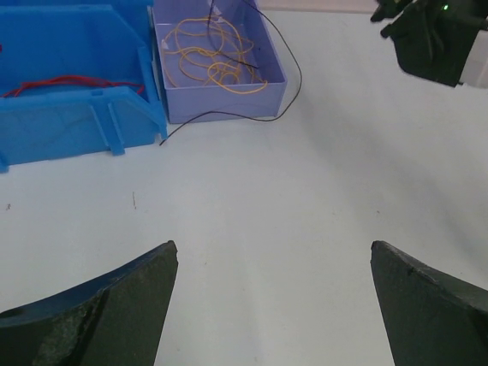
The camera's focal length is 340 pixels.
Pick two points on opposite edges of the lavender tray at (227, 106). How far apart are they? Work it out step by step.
Real span ≈ 19.0 cm
Edges: (160, 62), (278, 54)
Span in pixels = sqrt((278 - 160)^2 + (62 - 54)^2) = 118 px
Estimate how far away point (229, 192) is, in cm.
45.6
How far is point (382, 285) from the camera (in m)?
0.13
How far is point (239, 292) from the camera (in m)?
0.40
